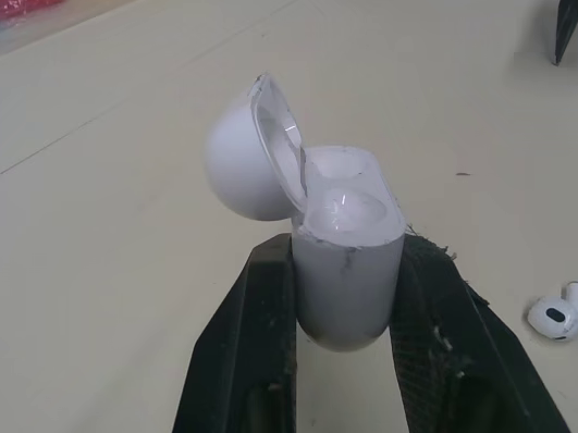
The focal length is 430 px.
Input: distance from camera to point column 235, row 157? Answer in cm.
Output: 7.6 cm
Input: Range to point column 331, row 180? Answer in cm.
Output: 8.4 cm
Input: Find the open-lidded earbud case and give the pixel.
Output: column 345, row 257
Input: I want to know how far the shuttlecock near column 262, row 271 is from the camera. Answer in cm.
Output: not in the image
